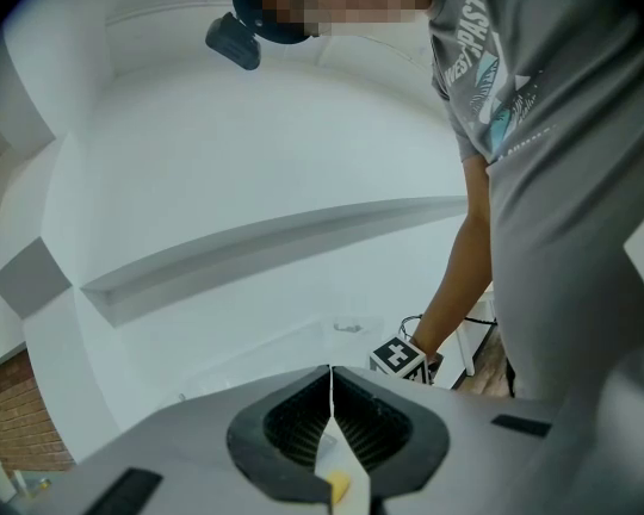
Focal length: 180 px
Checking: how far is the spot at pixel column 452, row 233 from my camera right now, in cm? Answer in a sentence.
The spot at pixel column 452, row 233 has a depth from the camera of 140.2 centimetres.
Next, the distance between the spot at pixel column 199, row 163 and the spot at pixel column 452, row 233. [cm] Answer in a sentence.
The distance separating the spot at pixel column 199, row 163 and the spot at pixel column 452, row 233 is roughly 183.8 centimetres.
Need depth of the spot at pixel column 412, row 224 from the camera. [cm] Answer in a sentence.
In this image, the depth of the spot at pixel column 412, row 224 is roughly 118.5 centimetres.
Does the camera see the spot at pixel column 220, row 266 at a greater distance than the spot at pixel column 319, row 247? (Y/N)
N.
